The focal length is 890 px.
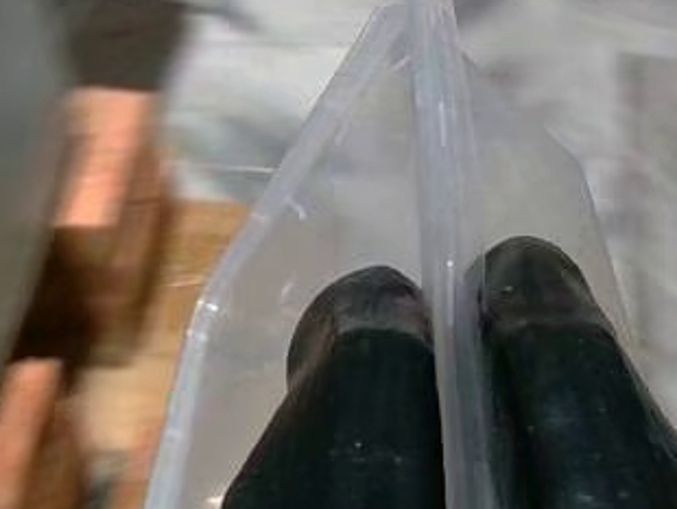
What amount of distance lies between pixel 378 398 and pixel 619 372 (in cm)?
1.9

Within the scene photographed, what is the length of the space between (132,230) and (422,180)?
34.77 inches

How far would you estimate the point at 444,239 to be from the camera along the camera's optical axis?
3.51 inches

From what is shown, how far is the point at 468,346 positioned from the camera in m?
0.08

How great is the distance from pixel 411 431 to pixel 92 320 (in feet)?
3.20

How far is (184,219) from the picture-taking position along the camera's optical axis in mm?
1121

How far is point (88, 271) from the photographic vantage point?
92.8cm

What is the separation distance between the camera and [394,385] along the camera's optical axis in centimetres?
6.9

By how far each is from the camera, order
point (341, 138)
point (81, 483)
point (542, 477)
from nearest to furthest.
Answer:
point (542, 477) < point (341, 138) < point (81, 483)

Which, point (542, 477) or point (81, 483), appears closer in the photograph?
point (542, 477)

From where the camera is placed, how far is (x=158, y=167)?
103.5cm

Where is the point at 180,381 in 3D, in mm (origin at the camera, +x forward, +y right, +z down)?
(127, -22, 18)

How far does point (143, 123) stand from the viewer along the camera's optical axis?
3.195 feet

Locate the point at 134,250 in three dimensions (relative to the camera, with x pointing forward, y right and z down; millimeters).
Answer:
(965, -219, -6)

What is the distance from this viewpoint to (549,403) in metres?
0.07

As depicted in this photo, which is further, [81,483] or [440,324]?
[81,483]

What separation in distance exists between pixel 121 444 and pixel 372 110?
87.3 centimetres

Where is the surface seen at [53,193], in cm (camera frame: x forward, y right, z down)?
(86.3, -27.3, -6.0)

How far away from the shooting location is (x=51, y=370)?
0.80 m

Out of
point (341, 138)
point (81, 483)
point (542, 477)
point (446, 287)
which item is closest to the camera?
point (542, 477)

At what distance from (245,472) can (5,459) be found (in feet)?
2.46

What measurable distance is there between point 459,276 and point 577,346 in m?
0.02
